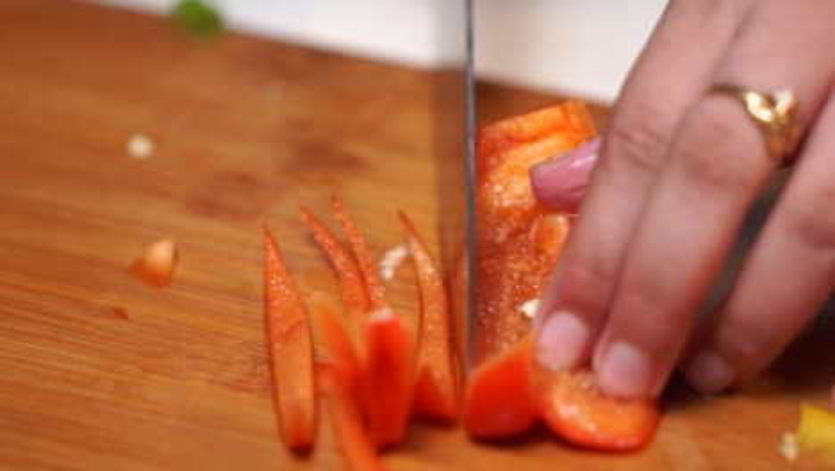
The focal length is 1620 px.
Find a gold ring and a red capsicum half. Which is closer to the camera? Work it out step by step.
Gold ring: at (769, 116), depth ~ 30.3 cm
Red capsicum half: at (525, 280), depth ~ 35.3 cm
Comparison: 30.3 < 35.3
Closer: gold ring
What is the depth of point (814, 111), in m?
0.314
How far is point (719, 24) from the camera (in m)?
0.322
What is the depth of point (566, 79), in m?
0.446
